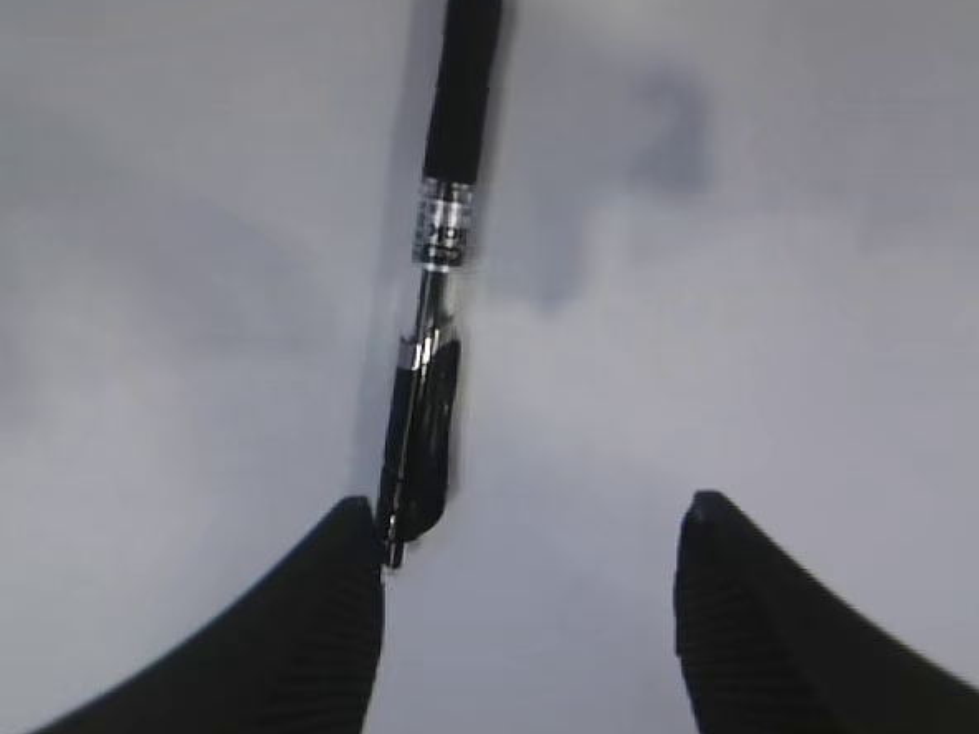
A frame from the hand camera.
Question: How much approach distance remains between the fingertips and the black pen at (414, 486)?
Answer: 2.4 in

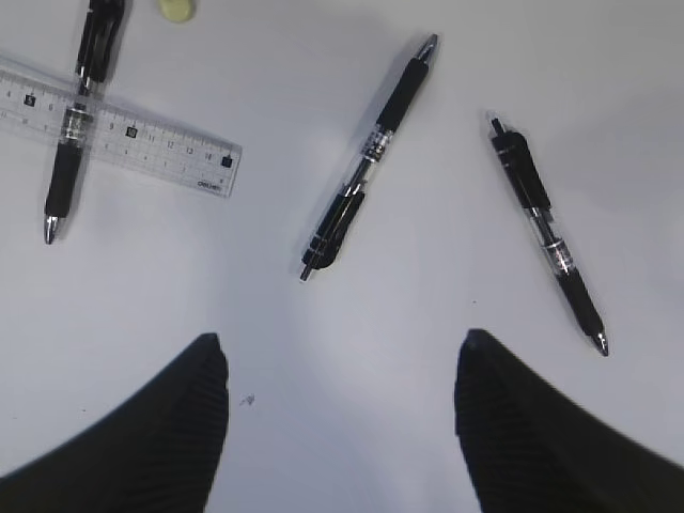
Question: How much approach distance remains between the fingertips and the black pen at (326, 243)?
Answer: 6.2 in

